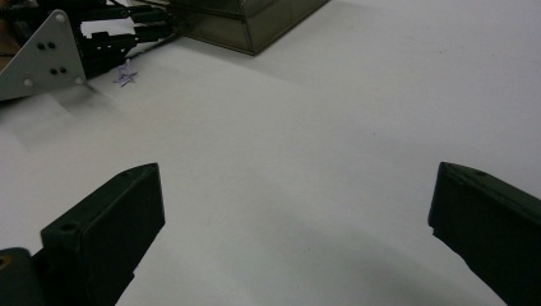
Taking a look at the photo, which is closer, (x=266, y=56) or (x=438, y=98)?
(x=438, y=98)

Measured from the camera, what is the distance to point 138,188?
78 millimetres

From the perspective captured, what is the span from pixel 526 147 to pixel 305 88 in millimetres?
138

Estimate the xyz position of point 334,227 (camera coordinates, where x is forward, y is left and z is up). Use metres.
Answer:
(0.138, -0.032, -0.037)

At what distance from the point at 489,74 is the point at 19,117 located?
40.9 centimetres

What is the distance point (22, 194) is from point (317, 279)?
21.4cm

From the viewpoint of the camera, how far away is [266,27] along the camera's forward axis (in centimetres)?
25.9

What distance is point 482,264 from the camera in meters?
0.071

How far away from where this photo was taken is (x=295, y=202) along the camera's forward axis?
0.152m

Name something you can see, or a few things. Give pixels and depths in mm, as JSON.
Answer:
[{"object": "small purple star", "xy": [125, 77], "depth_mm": 287}]

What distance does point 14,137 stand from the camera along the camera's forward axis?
25.2cm

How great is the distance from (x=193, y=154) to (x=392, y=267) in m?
0.136

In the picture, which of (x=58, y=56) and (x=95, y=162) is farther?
(x=58, y=56)

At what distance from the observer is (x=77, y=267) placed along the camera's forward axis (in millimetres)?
57

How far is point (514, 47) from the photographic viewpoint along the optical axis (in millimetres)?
202

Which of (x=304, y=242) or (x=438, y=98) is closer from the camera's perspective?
(x=304, y=242)

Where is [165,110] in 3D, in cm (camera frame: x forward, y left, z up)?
(23.3, 8.8, 3.6)

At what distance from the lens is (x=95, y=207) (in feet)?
0.213
